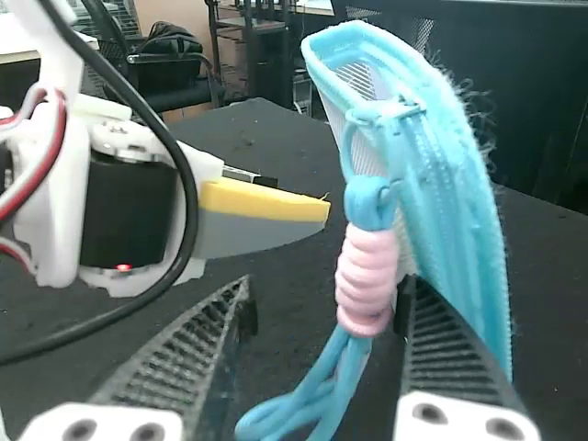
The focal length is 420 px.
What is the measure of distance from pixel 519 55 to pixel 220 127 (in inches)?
16.92

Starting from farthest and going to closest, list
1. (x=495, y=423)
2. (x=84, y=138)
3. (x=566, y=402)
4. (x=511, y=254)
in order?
(x=511, y=254) > (x=566, y=402) > (x=84, y=138) > (x=495, y=423)

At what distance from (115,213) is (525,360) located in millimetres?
273

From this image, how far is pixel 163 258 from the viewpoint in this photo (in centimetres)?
12.0

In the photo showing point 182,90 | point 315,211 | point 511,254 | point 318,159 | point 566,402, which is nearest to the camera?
point 315,211

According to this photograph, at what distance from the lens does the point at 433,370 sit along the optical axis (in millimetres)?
87

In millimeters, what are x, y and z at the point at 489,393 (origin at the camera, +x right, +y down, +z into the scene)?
(38, 34, 80)

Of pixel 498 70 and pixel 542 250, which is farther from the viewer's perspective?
pixel 498 70

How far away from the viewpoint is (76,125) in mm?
101

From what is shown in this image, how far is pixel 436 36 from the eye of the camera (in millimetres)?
661

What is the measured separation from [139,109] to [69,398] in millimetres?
221

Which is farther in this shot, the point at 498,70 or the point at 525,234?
the point at 498,70

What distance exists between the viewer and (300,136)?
547 millimetres

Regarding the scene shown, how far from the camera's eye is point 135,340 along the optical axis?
0.287m

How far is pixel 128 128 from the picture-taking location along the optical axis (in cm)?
10.9

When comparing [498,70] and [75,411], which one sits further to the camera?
[498,70]

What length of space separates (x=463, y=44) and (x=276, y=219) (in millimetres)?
626

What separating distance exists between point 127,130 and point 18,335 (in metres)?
0.259

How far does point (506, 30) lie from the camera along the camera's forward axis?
58.1cm

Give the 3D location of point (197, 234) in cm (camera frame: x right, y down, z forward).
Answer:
(-2.5, 0.5, 11.5)

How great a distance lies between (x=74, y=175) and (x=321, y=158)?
411 millimetres

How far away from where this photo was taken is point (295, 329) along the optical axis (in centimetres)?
29.2

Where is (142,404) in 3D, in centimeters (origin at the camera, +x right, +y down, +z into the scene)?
(-2.8, 3.6, 8.1)
